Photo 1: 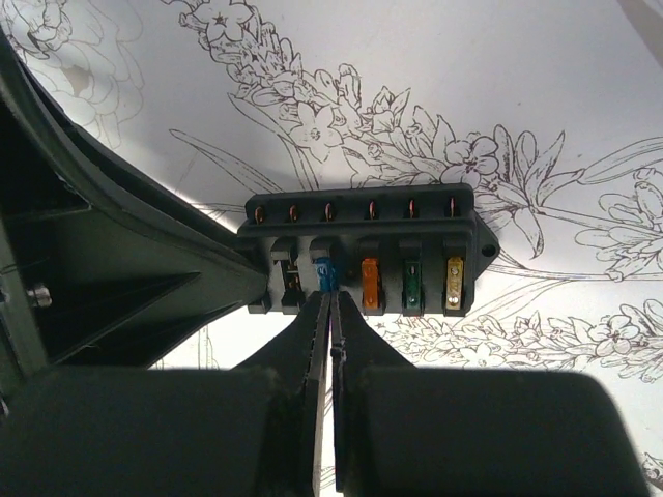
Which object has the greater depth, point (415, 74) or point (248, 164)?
Point (248, 164)

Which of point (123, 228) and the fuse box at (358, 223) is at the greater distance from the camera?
The fuse box at (358, 223)

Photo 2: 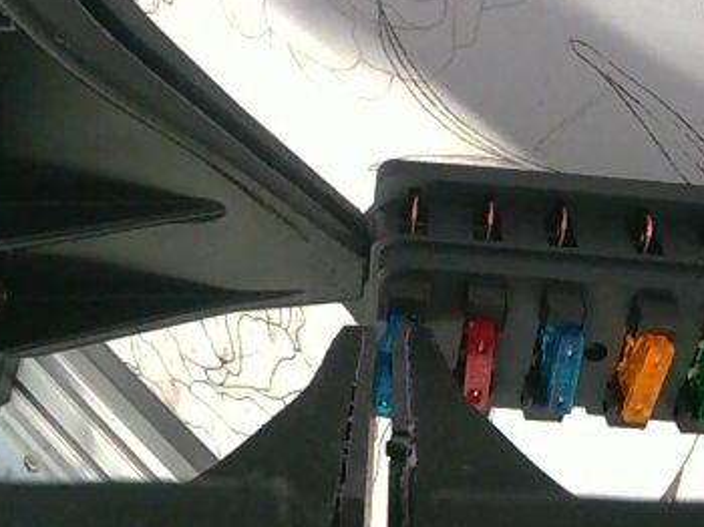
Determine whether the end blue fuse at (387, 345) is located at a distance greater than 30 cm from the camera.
No

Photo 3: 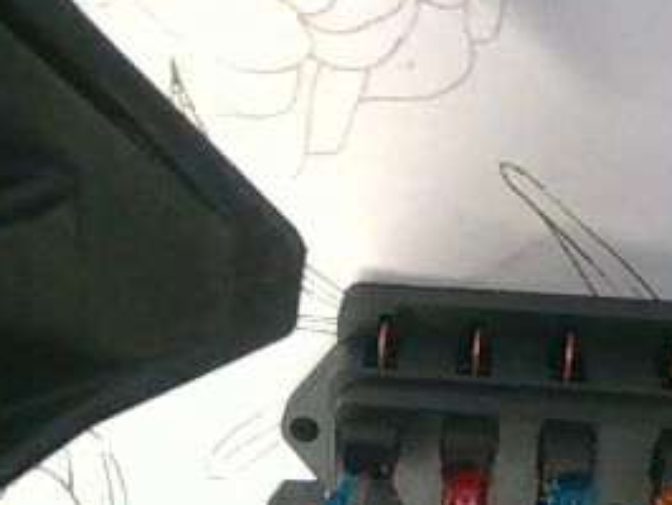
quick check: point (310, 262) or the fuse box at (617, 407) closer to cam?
The fuse box at (617, 407)

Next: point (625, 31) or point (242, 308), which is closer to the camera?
Point (242, 308)

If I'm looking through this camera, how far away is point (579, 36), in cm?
Approx. 15.8 cm

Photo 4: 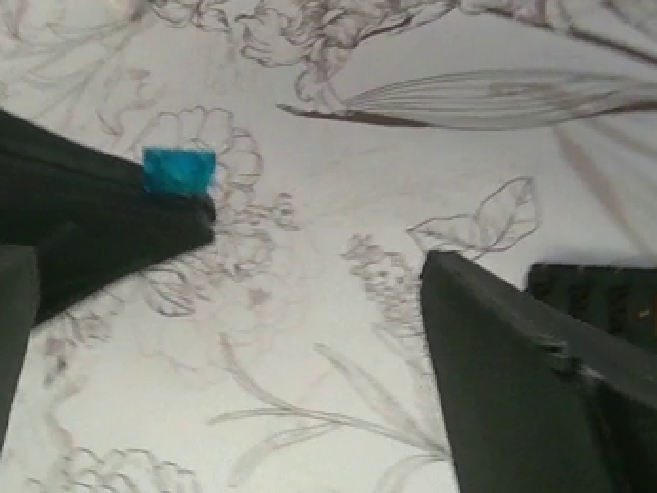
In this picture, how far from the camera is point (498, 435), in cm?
Approx. 11.5 cm

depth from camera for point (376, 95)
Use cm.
Approx. 43.2 cm

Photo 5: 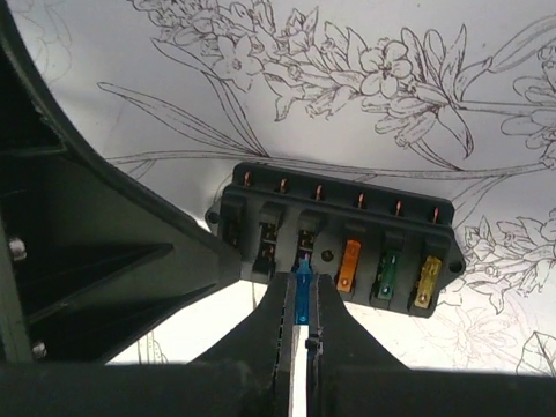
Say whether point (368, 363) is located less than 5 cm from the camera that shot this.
No

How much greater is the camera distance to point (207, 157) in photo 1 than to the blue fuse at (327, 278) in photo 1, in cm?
Approx. 2.7 cm

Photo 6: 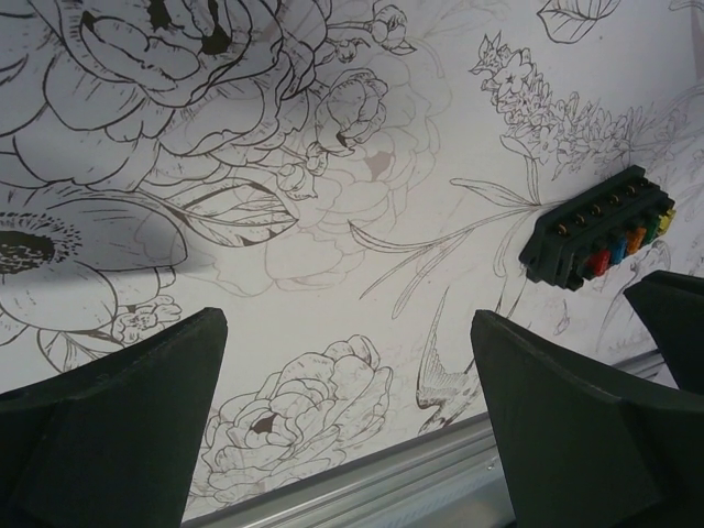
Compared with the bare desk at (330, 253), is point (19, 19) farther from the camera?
No

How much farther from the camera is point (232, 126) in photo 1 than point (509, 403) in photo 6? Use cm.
5.6 cm

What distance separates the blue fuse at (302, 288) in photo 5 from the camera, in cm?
Approx. 12.7 cm

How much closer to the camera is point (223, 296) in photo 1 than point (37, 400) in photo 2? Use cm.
25.0 cm

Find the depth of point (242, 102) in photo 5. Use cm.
Approx. 19.8 cm

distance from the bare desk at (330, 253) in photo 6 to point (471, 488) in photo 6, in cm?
Approx. 44.5 cm

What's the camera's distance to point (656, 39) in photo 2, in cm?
Approx. 17.9 cm

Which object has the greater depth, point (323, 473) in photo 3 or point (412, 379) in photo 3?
Point (323, 473) in photo 3

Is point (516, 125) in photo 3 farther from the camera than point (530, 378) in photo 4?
Yes

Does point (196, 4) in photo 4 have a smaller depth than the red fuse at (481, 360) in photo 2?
No

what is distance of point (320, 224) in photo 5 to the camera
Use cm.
Approx. 17.3 cm

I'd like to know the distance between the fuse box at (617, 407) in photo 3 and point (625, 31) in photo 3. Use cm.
Approx. 5.7 cm

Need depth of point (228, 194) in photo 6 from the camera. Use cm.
Approx. 15.1 cm

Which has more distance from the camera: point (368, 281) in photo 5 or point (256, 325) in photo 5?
Point (368, 281) in photo 5

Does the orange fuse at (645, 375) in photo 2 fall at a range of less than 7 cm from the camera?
No

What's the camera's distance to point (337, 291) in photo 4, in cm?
Approx. 40.3 cm

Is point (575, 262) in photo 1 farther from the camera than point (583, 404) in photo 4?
Yes

